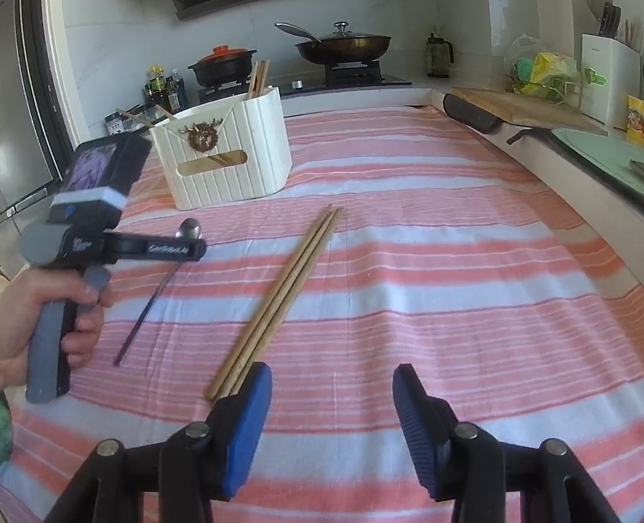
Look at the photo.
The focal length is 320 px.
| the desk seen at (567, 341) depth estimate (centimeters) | 15.8 |
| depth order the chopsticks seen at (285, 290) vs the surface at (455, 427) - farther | chopsticks seen at (285, 290) |
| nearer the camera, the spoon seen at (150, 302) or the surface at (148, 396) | surface at (148, 396) |
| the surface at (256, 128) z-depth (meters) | 0.336 |
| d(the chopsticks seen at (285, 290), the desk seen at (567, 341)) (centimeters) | 21.0 |
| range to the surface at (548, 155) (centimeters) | 29.6 |
